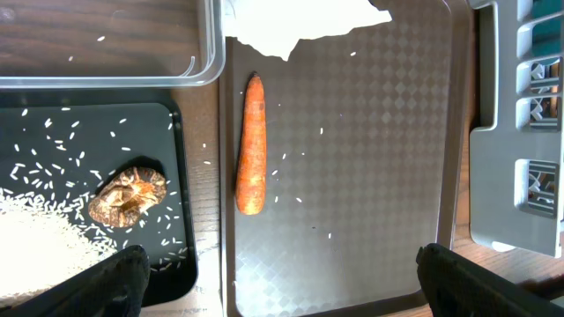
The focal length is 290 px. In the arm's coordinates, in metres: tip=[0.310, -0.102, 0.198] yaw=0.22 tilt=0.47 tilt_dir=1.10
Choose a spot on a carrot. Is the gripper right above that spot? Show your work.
Carrot: pixel (251, 173)
Where the gripper would land: (221, 173)
Offset right in the image: about 0.026 m
Offset up in the image: about 0.002 m
Image right, in the arm's axes = (cos(yaw), sin(yaw)) = (cos(0.22), sin(0.22)) = (0.976, 0.218)
Image up, in the arm's axes = (-sin(yaw), cos(yaw)) = (-0.218, 0.976)
Move = offset right * image right + offset up * image up = 0.026 * (0.976, 0.218) + 0.002 * (-0.218, 0.976) = (0.025, 0.008) m
New position = tip + move = (0.310, -0.102) + (0.025, 0.008) = (0.335, -0.094) m
Distance to move = sqrt(0.025^2 + 0.008^2) = 0.026 m
Lined up (within 0.02 m)? 0.026 >= 0.02, so no
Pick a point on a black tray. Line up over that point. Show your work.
Black tray: pixel (147, 106)
Where the gripper would land: (221, 173)
Offset right in the image: about -0.067 m
Offset up in the image: about 0.063 m
Image right, in the arm's axes = (cos(yaw), sin(yaw)) = (cos(0.22), sin(0.22)) = (0.976, 0.218)
Image up, in the arm's axes = (-sin(yaw), cos(yaw)) = (-0.218, 0.976)
Move = offset right * image right + offset up * image up = -0.067 * (0.976, 0.218) + 0.063 * (-0.218, 0.976) = (-0.079, 0.047) m
New position = tip + move = (0.310, -0.102) + (-0.079, 0.047) = (0.231, -0.055) m
Distance to move = sqrt((-0.079)^2 + 0.047^2) = 0.092 m
Already lined up (within 0.02 m)? 0.092 >= 0.02, so no
